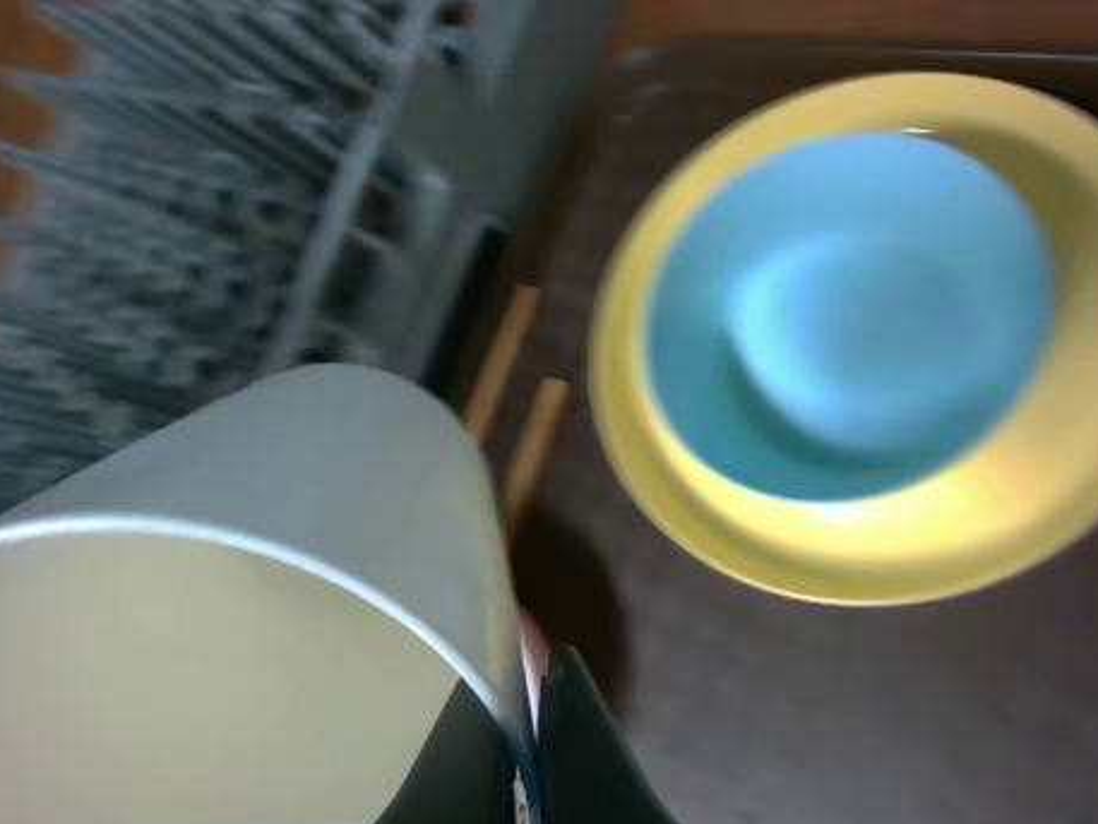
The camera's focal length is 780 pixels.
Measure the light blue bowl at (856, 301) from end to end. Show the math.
Physical size ≈ 12.4 cm
Endpoints: (675, 431), (1019, 202)
Apparent size = sqrt((1019 - 675)^2 + (431 - 202)^2) = 413 px
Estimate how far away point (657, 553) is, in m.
0.30
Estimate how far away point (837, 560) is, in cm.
26.1
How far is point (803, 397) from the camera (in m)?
0.28
